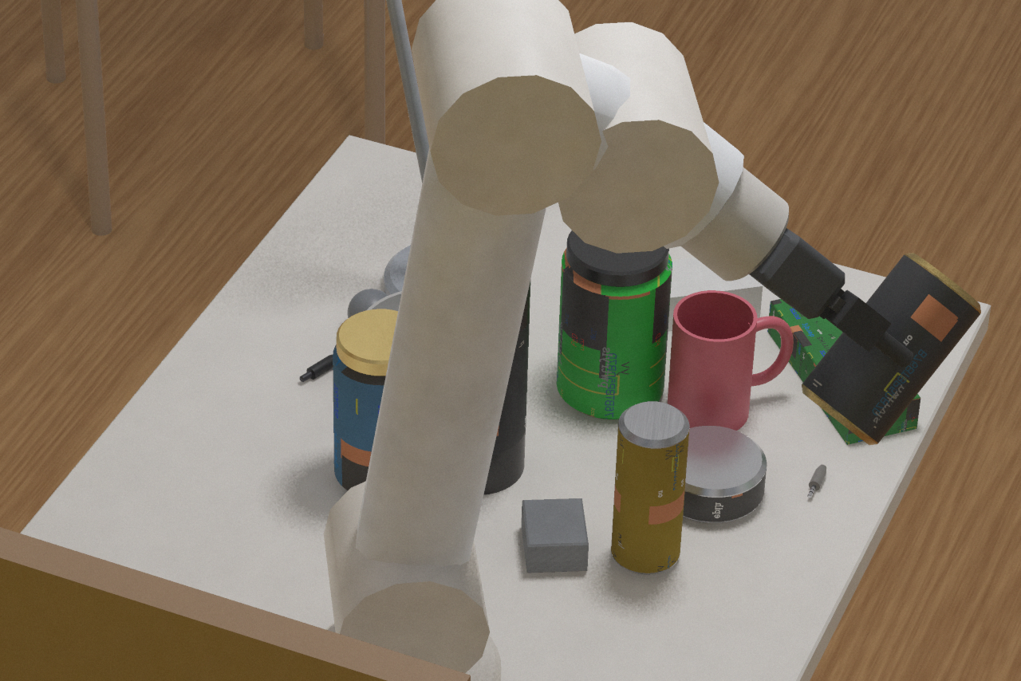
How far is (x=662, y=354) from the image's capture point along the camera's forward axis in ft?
8.581

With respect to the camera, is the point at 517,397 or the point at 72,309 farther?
the point at 72,309

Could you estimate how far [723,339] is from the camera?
8.404ft

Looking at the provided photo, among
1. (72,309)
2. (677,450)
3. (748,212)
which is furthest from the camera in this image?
(72,309)

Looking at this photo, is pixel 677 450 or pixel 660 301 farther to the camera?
pixel 660 301

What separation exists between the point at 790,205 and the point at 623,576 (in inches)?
81.19

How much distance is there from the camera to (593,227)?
2121 mm

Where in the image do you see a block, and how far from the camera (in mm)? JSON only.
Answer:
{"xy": [554, 535], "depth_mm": 2477}

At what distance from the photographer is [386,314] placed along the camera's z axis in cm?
250.6

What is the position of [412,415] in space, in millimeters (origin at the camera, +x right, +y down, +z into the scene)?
(-65, 50, 2174)

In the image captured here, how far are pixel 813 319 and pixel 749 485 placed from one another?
0.220m

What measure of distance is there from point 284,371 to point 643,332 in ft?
1.007

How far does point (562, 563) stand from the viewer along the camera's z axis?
248.1 cm

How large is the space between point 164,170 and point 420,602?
2355mm

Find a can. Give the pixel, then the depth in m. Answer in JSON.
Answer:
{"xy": [723, 475], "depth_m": 2.528}

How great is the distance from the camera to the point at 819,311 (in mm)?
2163

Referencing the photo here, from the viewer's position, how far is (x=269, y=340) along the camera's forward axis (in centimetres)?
270.4

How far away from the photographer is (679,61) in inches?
85.24

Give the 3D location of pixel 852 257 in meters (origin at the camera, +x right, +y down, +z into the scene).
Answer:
(0.462, -0.113, 4.402)
